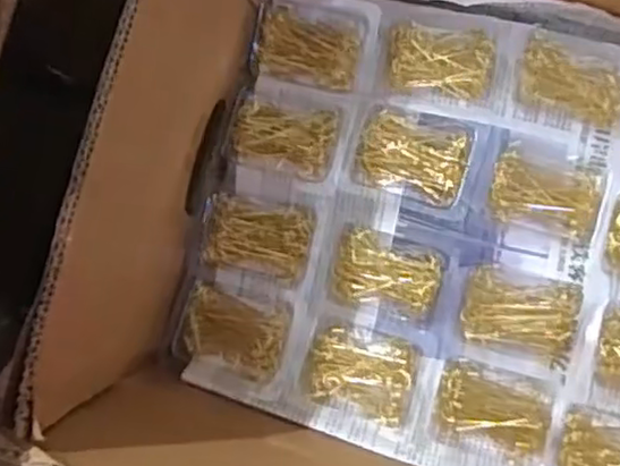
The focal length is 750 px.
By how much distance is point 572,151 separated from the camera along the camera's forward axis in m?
0.522

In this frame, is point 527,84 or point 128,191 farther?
point 527,84

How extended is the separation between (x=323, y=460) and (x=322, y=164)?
196mm

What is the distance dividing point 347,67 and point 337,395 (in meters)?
0.224

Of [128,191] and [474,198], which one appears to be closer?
[128,191]

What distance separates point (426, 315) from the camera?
508 millimetres

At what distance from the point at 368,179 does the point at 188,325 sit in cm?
16.6

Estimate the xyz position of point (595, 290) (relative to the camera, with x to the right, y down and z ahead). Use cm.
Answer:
(19.3, 3.8, 50.7)

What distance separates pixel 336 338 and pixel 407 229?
0.090m

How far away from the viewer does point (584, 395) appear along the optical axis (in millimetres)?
510

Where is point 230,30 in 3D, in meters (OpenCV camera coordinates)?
(-0.054, -0.139, 0.501)

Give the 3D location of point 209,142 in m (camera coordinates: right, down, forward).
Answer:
(-0.073, -0.067, 0.541)

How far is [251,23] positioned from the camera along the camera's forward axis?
1.737ft

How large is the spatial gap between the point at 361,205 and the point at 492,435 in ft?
0.587

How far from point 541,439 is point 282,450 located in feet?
0.554

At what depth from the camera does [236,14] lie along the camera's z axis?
1.628 ft

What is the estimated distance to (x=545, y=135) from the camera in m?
0.520

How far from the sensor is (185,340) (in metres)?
0.545

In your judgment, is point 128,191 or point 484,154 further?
point 484,154

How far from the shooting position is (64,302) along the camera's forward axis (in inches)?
13.86

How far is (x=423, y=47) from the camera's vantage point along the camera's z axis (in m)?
0.513
